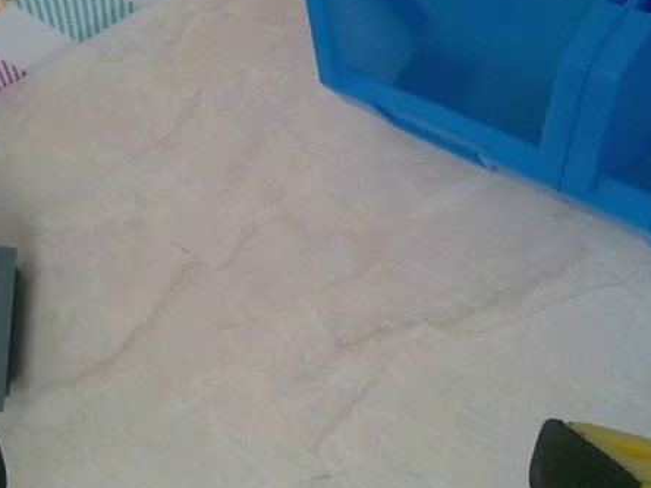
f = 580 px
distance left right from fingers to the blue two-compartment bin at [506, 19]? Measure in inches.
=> Around 5.8 in to the right.
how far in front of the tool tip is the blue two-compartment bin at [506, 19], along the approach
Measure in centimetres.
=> Approx. 30.0 cm.
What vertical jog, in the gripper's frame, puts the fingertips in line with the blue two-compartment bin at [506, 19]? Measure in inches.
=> The gripper should go 1.5 in up.
